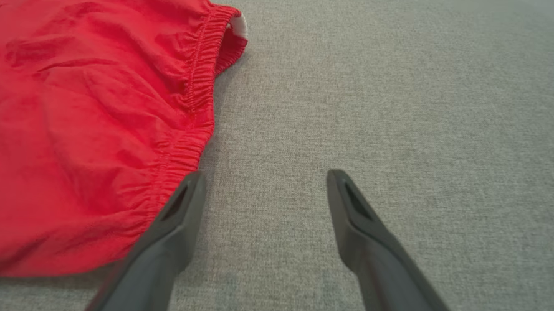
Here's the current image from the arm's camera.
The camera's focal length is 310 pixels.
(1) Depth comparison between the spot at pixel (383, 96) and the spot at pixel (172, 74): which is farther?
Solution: the spot at pixel (383, 96)
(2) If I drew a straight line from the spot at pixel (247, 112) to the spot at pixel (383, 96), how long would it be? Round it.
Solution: 10 cm
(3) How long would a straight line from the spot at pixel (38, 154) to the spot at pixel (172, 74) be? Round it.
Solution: 9 cm
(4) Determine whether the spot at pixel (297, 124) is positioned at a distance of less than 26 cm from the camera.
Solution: yes
